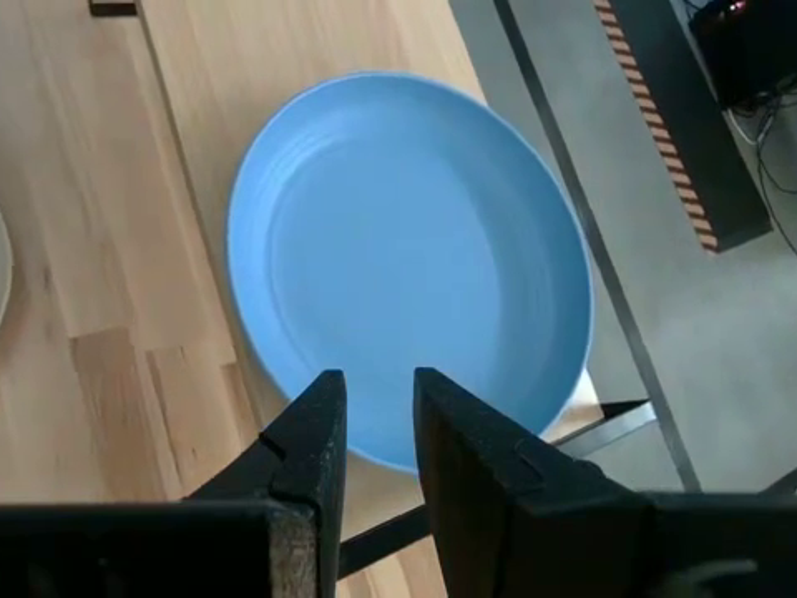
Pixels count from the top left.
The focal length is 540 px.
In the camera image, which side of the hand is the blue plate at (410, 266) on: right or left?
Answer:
Right
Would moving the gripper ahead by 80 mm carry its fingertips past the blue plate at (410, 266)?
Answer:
No
